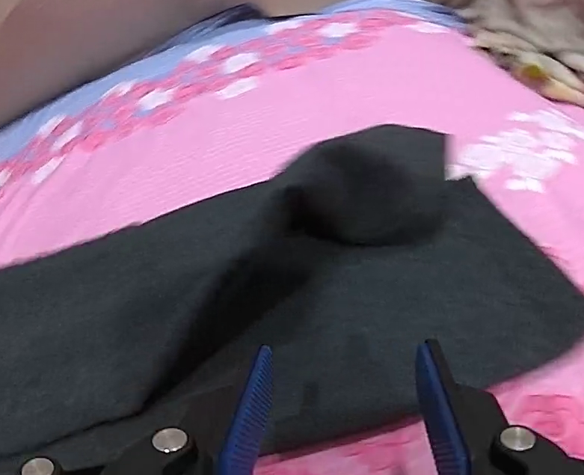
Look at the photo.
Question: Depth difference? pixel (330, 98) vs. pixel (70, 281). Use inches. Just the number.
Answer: 3.7

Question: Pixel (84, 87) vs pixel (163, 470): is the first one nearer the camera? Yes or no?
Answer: No.

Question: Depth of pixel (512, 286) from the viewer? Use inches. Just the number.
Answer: 7.1

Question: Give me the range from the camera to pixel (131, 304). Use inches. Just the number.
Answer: 8.8

